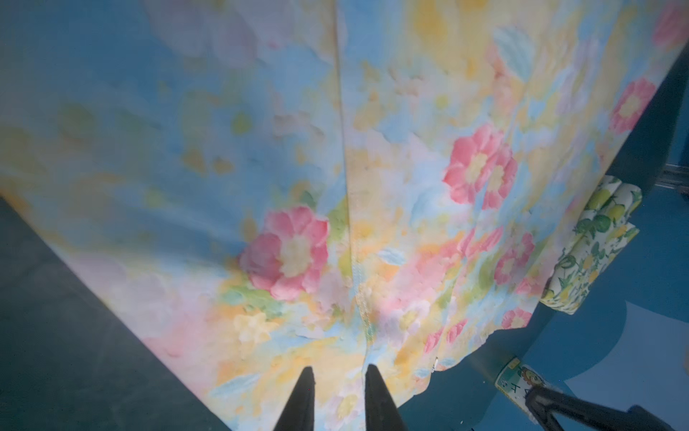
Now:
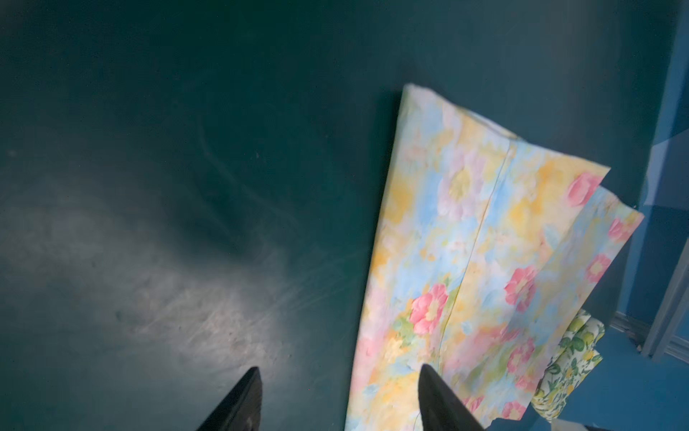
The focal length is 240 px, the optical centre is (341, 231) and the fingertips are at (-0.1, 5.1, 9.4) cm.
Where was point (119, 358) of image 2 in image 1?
out of view
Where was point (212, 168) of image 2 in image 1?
out of view
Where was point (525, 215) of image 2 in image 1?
[449, 18]
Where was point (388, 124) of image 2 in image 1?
out of view
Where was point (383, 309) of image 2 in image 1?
[155, 288]
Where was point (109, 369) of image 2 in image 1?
out of view
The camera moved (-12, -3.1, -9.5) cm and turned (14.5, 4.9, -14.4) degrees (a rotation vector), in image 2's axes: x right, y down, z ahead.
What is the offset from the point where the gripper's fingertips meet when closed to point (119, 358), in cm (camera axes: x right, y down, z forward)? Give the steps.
Match in image 1: out of view, so can't triangulate
Estimated depth ~ 11.2 cm
Right of the camera ~ -10.4 cm
Down from the camera ~ 5.5 cm
From the fingertips = (right, down, depth) - fingertips = (-10.4, 5.5, 11.2) - (-0.1, 5.1, 9.4) = (-10.3, 0.4, 1.8) cm
Would closing now pinch that exact spot? no
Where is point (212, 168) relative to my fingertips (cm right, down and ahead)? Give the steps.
Match in image 1: out of view, so can't triangulate
Estimated depth ~ 10.4 cm
Right of the camera ~ -5.6 cm
Down from the camera ~ -2.5 cm
From the fingertips = (right, down, depth) - fingertips = (-5.6, -2.5, 10.4) - (-0.1, 5.1, 9.4) = (-5.5, -7.6, 1.0) cm
Would closing now pinch that exact spot? no
